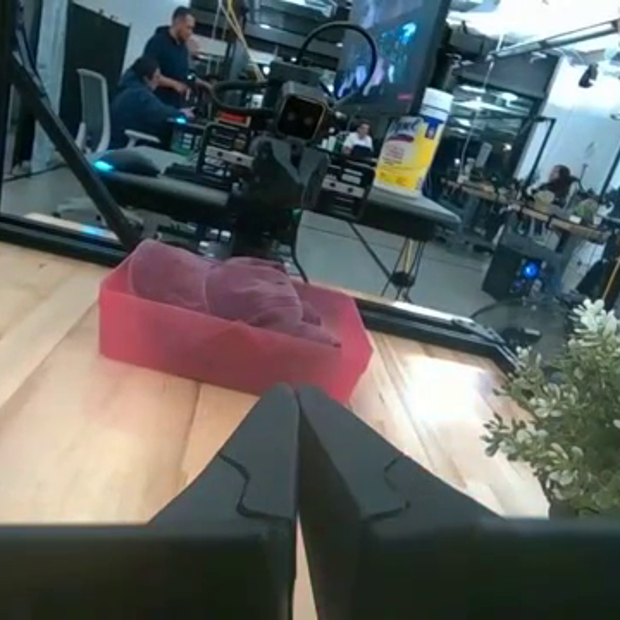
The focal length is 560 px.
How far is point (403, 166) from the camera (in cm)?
116.3
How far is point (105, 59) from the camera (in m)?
4.60
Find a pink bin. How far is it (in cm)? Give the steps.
Pixel: (161, 336)
Opposite edges: (100, 315), (371, 350)
Size in pixels = sqrt((371 - 100)**2 + (350 - 315)**2) = 273 px
Physical size ~ 25.0 cm
Depth = focal length * physical size / size in pixels = 560 * 25.0 / 273 = 51.3 cm
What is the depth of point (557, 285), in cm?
466.3
